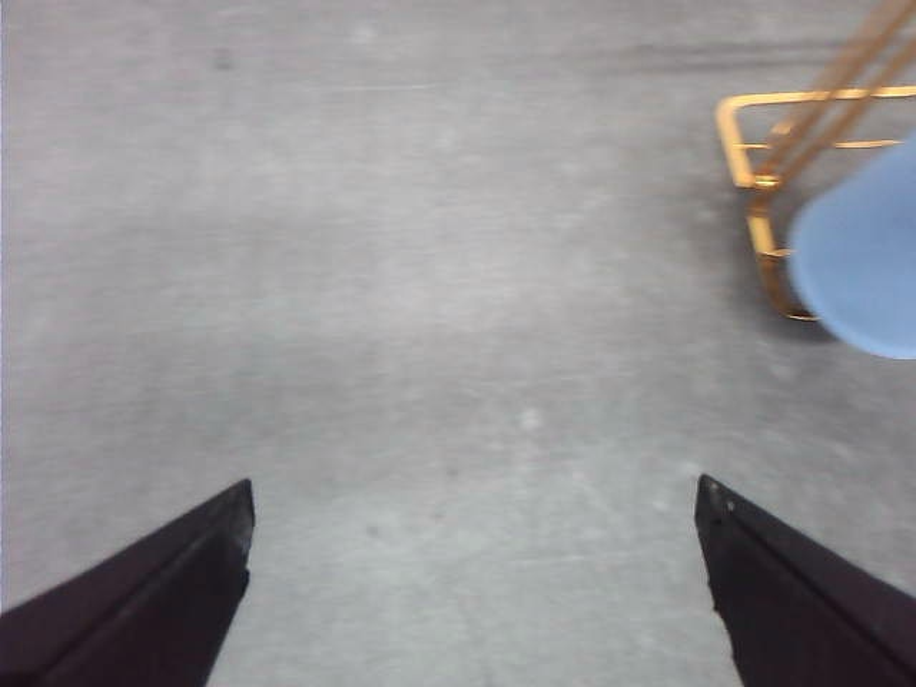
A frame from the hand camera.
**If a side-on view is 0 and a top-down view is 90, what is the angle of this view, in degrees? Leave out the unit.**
71

